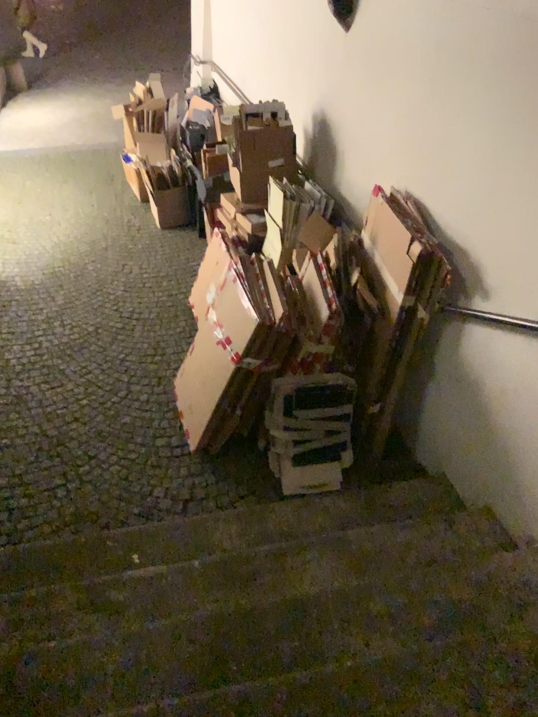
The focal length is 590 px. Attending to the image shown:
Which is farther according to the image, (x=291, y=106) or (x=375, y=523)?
(x=291, y=106)

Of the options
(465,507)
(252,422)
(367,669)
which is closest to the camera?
(367,669)

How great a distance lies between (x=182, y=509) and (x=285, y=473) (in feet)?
1.72

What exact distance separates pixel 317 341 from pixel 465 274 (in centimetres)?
74

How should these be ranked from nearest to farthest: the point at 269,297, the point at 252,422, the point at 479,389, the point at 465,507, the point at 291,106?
the point at 479,389, the point at 465,507, the point at 269,297, the point at 252,422, the point at 291,106

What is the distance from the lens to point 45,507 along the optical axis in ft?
9.28

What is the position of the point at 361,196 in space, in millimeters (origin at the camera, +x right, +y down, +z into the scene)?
(502, -830, 3186)

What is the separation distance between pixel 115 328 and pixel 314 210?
5.45ft

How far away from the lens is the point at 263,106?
12.8 ft

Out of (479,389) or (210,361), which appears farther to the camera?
(210,361)

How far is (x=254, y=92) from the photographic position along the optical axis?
4895mm

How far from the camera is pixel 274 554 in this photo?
234cm

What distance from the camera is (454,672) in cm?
167

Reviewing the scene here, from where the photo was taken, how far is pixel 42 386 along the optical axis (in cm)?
356

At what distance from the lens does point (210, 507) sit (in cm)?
282

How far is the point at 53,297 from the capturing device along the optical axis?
439cm

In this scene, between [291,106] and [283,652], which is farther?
[291,106]

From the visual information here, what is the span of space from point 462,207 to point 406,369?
83cm

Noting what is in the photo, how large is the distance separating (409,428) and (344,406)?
46 centimetres

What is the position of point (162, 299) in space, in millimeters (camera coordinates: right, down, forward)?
(-776, -377, 4379)

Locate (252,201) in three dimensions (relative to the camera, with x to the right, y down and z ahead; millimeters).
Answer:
(-100, -952, 3791)

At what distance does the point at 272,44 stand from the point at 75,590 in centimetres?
382

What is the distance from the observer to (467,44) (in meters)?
2.11
